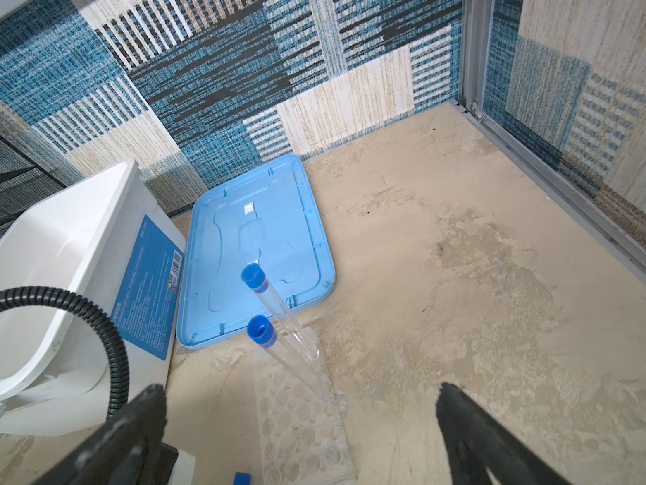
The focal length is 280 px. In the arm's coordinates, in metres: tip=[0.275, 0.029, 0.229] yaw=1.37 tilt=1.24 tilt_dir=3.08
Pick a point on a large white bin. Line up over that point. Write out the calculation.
Large white bin: pixel (23, 381)
Where the gripper would land: (387, 474)
Offset right in the picture ≈ -0.253 m
Offset up in the picture ≈ 0.050 m
Picture right, in the arm's axes = (cos(yaw), sin(yaw)) = (cos(1.37), sin(1.37)) = (0.199, 0.980)
Picture up, in the arm's axes = (-sin(yaw), cos(yaw)) = (-0.980, 0.199)
Move = offset right * picture right + offset up * picture up = -0.253 * (0.199, 0.980) + 0.050 * (-0.980, 0.199) = (-0.099, -0.238) m
Target = tip + move = (0.275, 0.029) + (-0.099, -0.238) = (0.176, -0.209) m
Distance to move = sqrt((-0.099)^2 + (-0.238)^2) = 0.258 m
Lined up already (within 0.02 m)? 0.258 >= 0.02, so no
